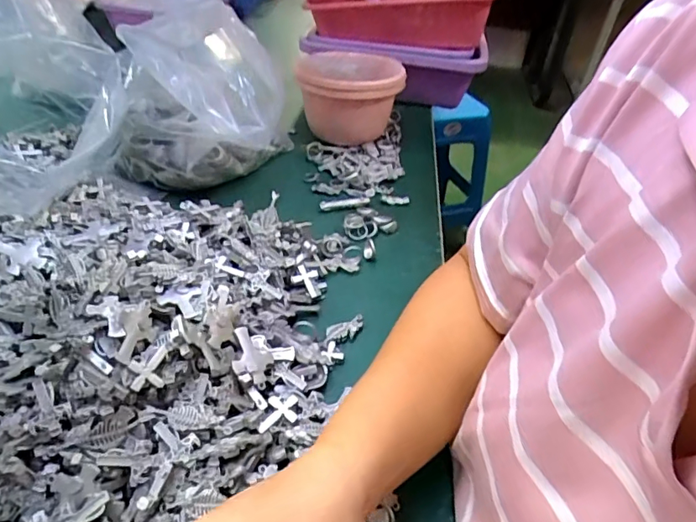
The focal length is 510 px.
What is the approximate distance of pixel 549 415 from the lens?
21.0cm

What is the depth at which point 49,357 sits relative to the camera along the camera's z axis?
1.053 ft

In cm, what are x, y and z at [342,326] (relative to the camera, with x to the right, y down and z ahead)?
(-0.4, 5.7, 44.2)

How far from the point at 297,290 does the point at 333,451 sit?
23.7cm

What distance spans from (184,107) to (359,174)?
21.5 centimetres

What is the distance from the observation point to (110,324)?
341 millimetres

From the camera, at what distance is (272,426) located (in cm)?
34.6

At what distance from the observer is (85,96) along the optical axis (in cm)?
55.2

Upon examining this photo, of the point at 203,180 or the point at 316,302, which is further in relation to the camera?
the point at 203,180

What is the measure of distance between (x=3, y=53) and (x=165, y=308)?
0.370 m

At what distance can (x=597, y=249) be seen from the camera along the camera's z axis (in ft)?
0.689

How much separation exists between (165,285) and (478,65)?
0.590 meters

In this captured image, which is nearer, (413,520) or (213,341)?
(413,520)

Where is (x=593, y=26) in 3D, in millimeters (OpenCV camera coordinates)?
(1023, -976, 2125)

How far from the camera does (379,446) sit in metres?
0.257

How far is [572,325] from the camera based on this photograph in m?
0.219

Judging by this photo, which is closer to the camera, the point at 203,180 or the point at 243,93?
the point at 243,93

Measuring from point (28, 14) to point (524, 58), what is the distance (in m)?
2.326

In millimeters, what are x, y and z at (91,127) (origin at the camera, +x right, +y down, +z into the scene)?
(-269, -140, 534)

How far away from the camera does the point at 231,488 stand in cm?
31.9

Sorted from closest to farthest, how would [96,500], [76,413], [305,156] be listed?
[96,500] < [76,413] < [305,156]

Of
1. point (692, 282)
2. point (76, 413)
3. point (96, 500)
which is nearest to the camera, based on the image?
point (692, 282)

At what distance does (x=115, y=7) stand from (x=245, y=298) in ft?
2.354
